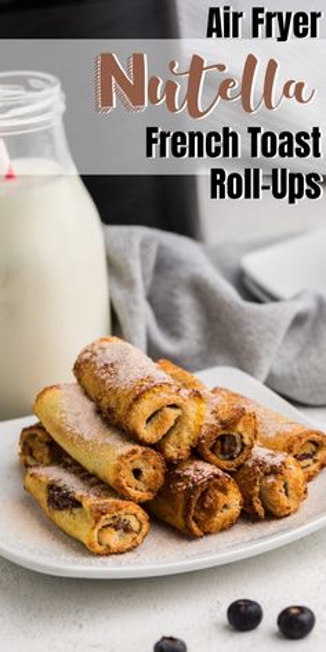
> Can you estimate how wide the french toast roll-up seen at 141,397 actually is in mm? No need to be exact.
About 39 mm.
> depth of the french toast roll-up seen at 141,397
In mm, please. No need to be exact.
About 1026 mm.
